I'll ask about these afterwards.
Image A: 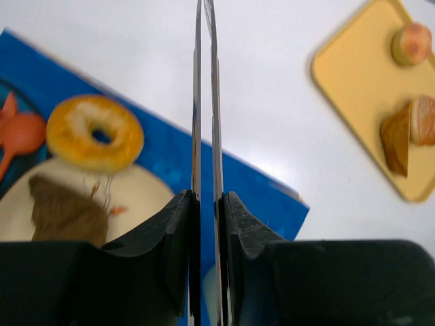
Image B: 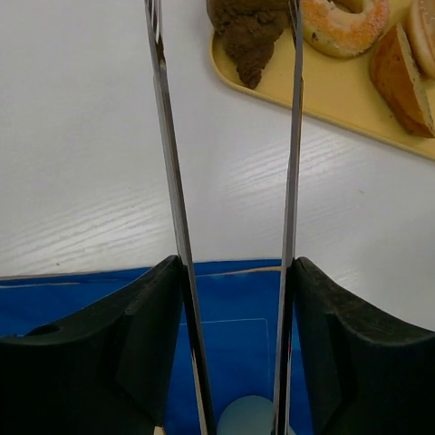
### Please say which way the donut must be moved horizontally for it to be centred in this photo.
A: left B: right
A

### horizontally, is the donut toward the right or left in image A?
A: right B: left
B

